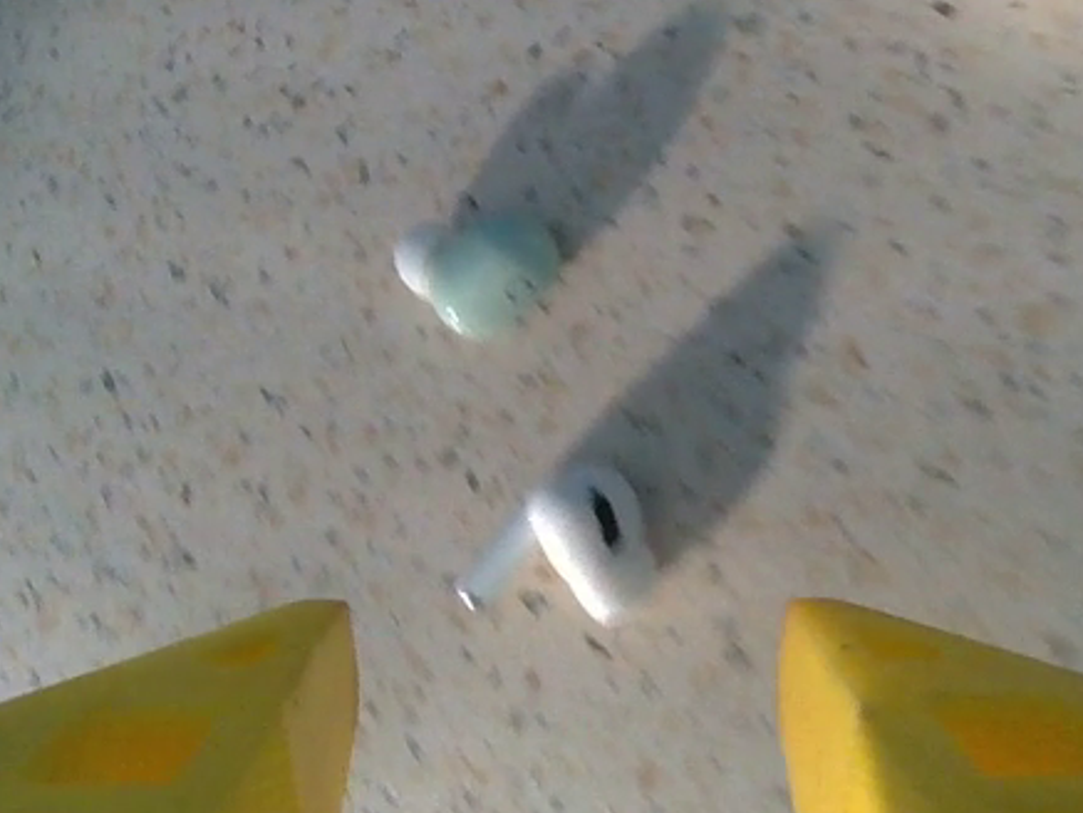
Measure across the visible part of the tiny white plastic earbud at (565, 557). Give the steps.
Physical span: about 2.3 cm
Edge pixels: (515, 517), (629, 609)
Span in the image = sqrt((629 - 515)^2 + (609 - 517)^2) = 146 px
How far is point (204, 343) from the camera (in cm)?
18.2
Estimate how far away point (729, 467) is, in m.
0.14
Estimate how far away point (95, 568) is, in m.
0.19
